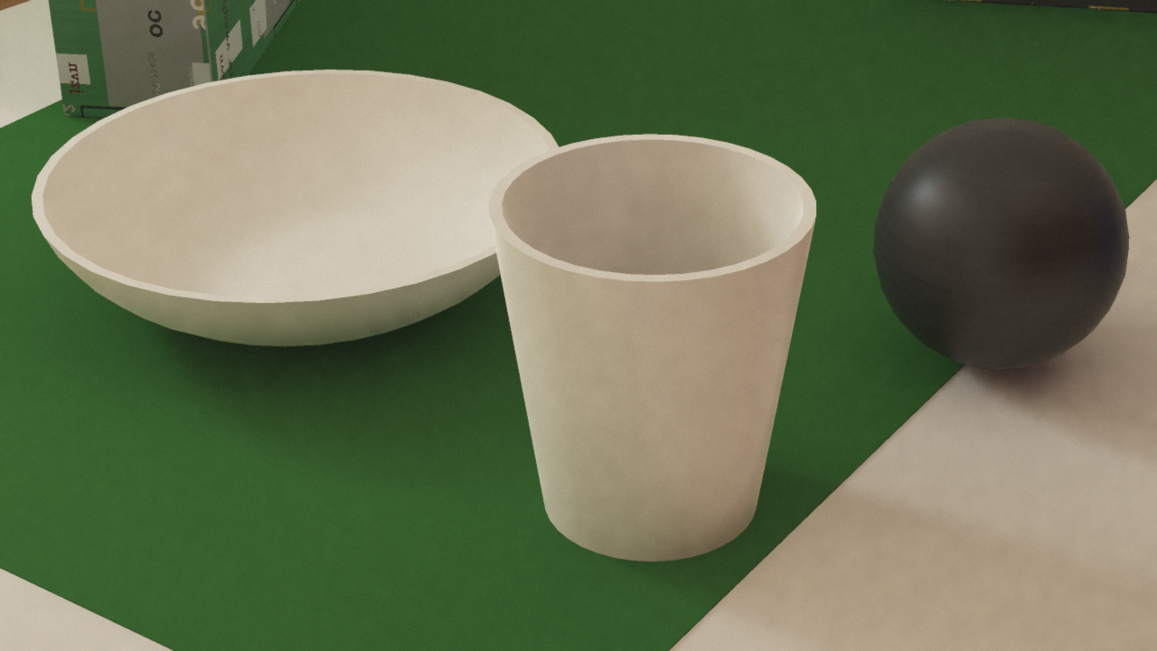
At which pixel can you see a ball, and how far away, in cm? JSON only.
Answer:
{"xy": [1001, 243], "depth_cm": 54.9}

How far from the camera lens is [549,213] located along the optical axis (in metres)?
0.524

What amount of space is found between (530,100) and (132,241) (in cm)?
16.7

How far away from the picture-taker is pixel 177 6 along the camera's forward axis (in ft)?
2.342

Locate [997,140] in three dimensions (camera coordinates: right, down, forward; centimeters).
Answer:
(10.7, -4.7, 56.1)

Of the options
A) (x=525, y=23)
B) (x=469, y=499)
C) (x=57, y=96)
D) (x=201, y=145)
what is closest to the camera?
(x=469, y=499)

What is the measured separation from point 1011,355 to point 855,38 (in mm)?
253

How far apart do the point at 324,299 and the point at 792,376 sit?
0.419 feet

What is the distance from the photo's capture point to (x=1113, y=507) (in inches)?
21.02

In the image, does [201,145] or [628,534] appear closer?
[628,534]

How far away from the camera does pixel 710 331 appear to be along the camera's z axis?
1.563ft

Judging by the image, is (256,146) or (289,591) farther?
(256,146)

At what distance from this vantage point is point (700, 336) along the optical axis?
0.477 m

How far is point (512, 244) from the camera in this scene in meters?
0.481

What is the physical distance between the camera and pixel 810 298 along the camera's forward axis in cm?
62.5

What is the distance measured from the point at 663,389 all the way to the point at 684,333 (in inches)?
0.63

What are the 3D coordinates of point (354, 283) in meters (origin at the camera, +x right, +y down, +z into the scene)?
(-0.064, -0.012, 0.628)

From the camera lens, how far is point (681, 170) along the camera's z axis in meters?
0.530
